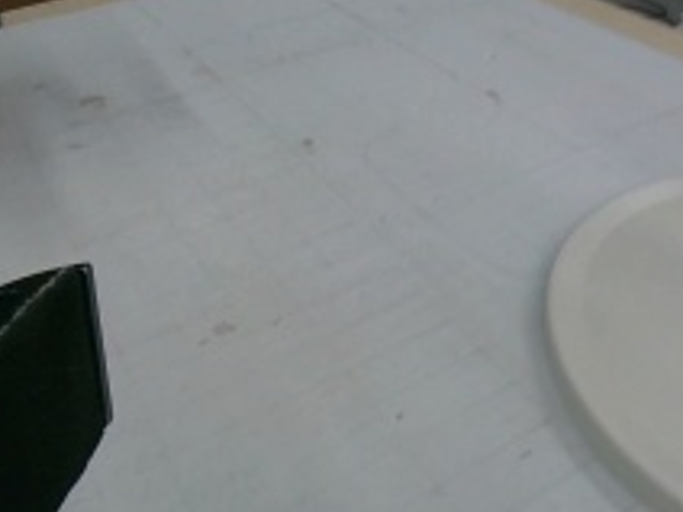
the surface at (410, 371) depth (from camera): 10.2 in
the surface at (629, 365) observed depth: 9.3 in
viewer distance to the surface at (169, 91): 18.0 in
